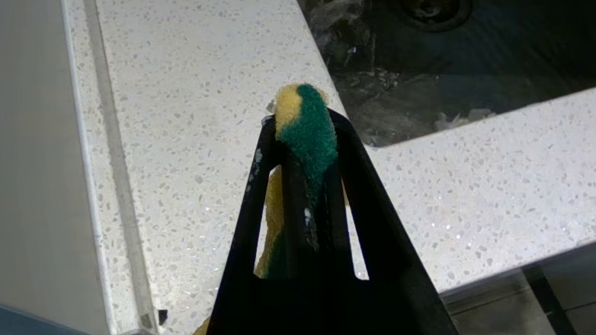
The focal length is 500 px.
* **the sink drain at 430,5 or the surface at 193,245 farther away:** The sink drain at 430,5.
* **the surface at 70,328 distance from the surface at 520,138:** 298 mm.
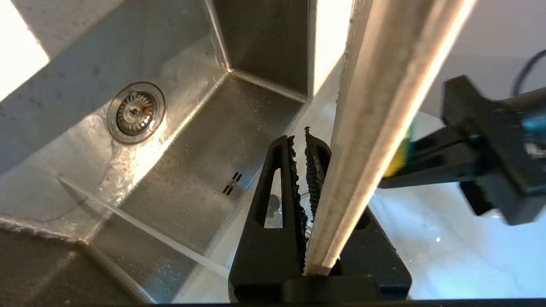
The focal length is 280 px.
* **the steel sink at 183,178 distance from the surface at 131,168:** 97 mm.
